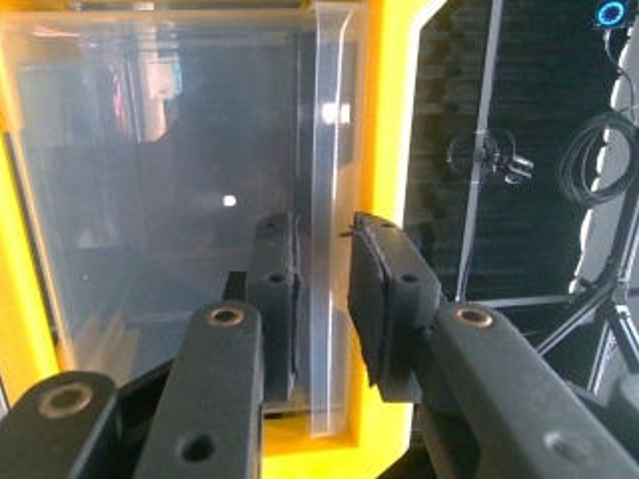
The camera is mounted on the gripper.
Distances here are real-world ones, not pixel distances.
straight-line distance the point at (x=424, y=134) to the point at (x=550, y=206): 31.1 inches
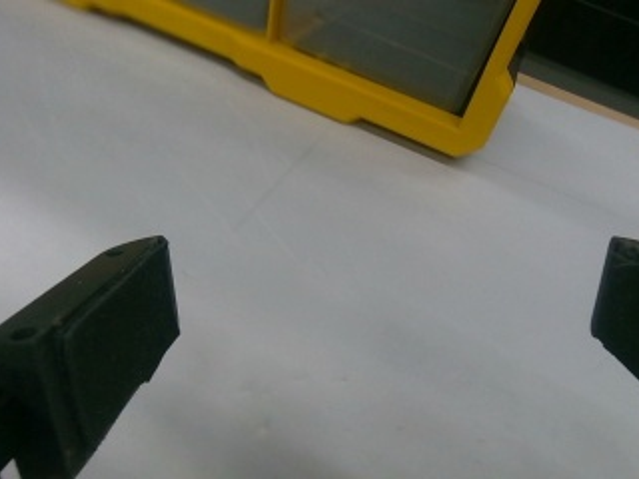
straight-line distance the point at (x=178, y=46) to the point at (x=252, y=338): 8.6 inches
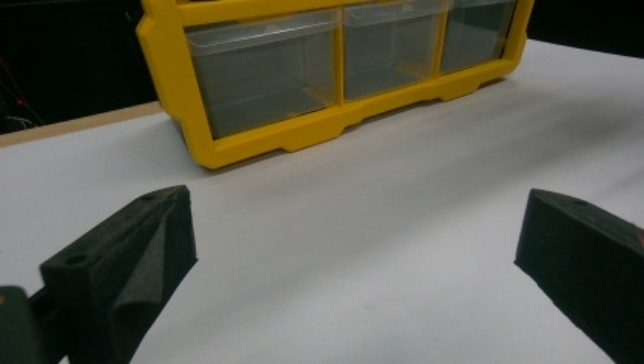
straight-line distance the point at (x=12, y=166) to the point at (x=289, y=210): 10.3 inches
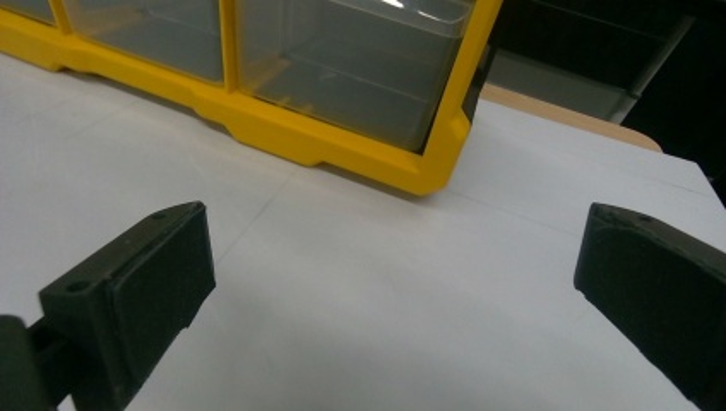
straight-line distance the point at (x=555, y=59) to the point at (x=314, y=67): 53.8 inches
